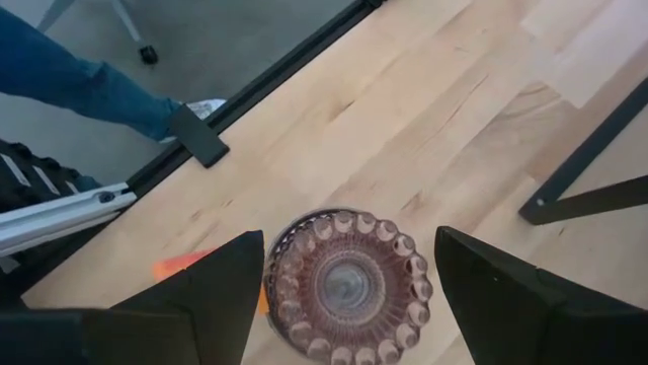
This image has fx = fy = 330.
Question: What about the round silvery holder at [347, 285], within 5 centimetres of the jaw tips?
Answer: yes

